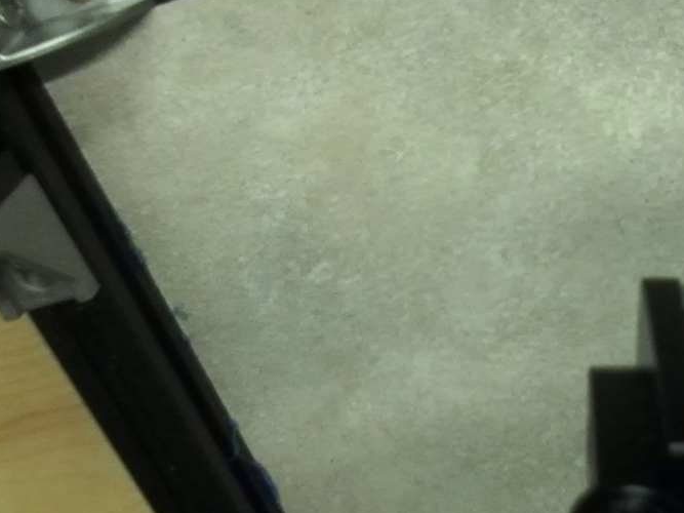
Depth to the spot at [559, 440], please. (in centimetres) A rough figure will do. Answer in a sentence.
It's 27 cm away.
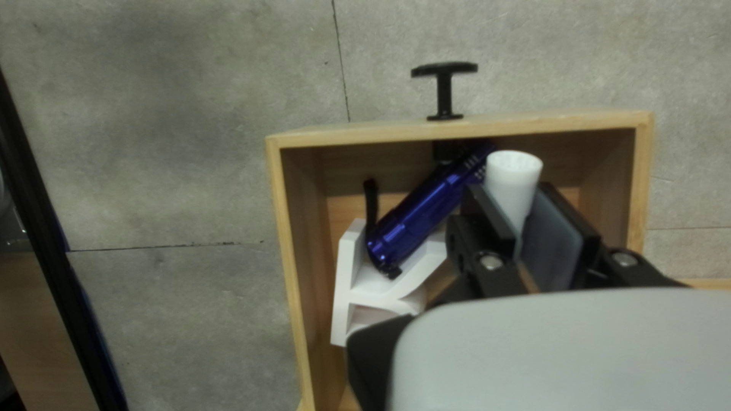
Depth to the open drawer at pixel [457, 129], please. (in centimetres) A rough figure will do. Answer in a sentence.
It's 17 cm away.
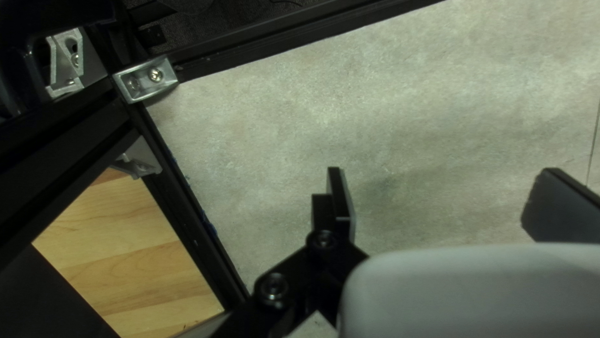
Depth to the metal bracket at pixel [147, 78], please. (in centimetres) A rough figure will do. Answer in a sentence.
It's 21 cm away.
